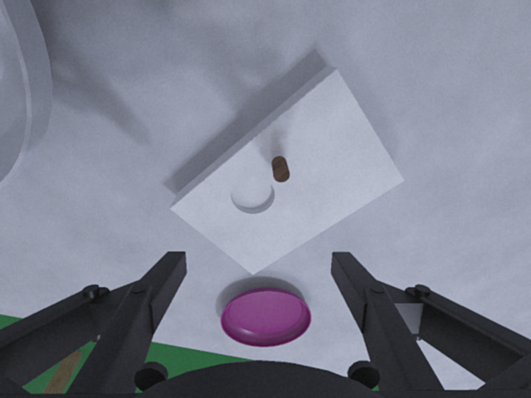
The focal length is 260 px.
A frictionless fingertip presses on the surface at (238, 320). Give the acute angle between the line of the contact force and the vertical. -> 1°
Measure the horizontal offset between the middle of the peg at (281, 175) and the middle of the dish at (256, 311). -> 173 mm
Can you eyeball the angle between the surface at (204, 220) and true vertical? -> 90°
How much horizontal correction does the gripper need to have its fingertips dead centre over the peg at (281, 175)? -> 27 mm
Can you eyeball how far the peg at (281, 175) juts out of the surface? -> 17 mm
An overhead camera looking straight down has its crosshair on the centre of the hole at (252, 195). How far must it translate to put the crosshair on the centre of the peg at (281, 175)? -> 29 mm
